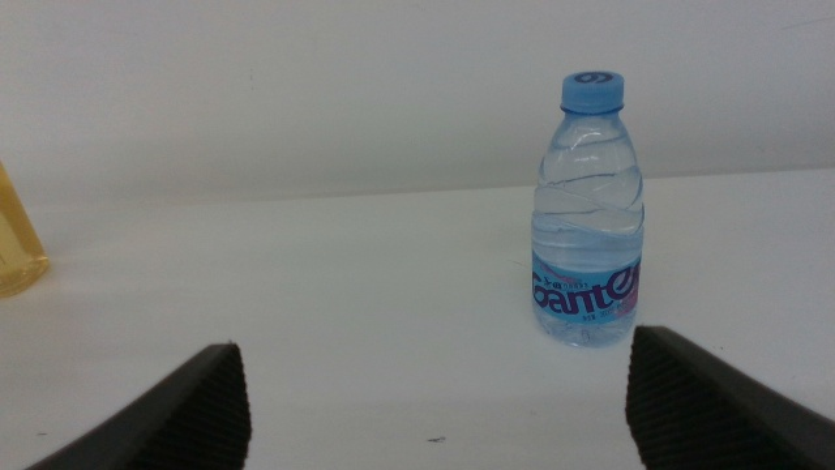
1. In the camera's view, which direction should the gripper travel to get farther from the bottle near [587, 221], left or right?
left
2. If pixels are streamed from the bottom row upward, does the bottle near [587, 221] arrive before the blue cap near [592, 89]?
yes
